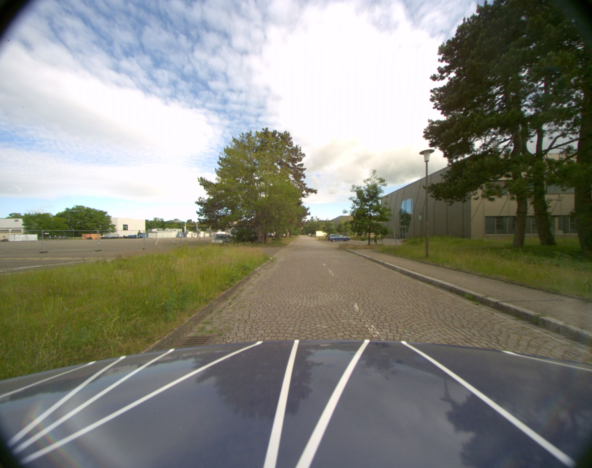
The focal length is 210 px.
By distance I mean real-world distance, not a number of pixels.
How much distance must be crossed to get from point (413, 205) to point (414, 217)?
83.8 inches

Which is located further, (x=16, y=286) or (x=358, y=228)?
(x=358, y=228)

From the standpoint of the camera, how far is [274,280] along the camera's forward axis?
25.4 ft

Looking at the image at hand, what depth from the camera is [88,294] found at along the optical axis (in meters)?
4.85

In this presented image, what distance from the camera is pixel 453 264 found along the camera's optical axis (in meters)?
8.87

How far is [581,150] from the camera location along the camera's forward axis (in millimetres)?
9221

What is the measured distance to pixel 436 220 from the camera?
2988 centimetres

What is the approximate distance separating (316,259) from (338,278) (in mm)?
5582

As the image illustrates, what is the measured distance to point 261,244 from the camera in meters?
26.6

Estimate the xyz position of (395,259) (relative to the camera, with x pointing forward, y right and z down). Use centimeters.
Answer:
(1215, 576, 135)

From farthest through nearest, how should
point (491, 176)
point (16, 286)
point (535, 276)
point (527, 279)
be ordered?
point (491, 176)
point (535, 276)
point (527, 279)
point (16, 286)

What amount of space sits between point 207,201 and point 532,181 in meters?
32.2

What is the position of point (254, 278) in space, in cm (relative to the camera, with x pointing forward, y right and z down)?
(842, -173, 170)

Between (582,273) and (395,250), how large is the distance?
7854 mm

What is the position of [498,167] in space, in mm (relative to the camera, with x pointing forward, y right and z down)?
(9821, 9525, -3235)

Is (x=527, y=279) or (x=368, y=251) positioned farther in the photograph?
(x=368, y=251)

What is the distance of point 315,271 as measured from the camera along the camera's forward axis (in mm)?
9087

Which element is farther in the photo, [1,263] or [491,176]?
[1,263]

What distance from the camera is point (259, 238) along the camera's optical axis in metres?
27.2

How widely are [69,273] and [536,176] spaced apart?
17631 millimetres

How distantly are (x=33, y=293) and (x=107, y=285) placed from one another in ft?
4.31

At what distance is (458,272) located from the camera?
7.79m

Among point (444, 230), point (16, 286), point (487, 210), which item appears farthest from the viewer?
point (444, 230)
